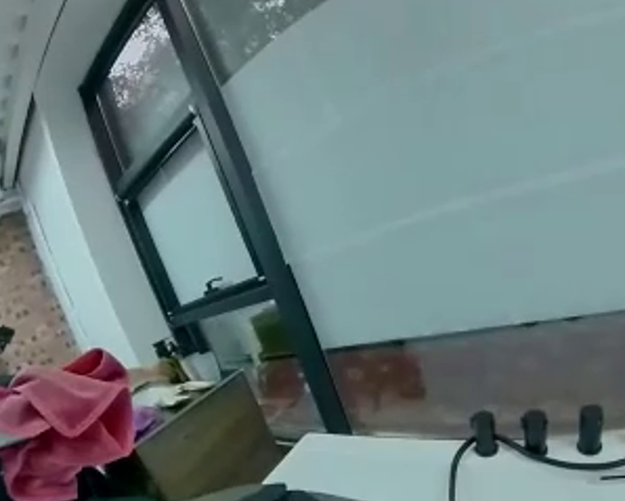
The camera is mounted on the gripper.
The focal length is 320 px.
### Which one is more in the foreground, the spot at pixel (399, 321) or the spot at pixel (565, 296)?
spot at pixel (565, 296)

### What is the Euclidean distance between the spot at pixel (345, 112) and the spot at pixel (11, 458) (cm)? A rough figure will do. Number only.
115

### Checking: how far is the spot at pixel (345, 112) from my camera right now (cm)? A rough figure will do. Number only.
107

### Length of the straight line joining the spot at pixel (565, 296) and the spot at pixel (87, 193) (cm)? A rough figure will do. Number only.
235

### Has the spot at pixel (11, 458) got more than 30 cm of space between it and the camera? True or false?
False.

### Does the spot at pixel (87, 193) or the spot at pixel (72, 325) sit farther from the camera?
spot at pixel (72, 325)

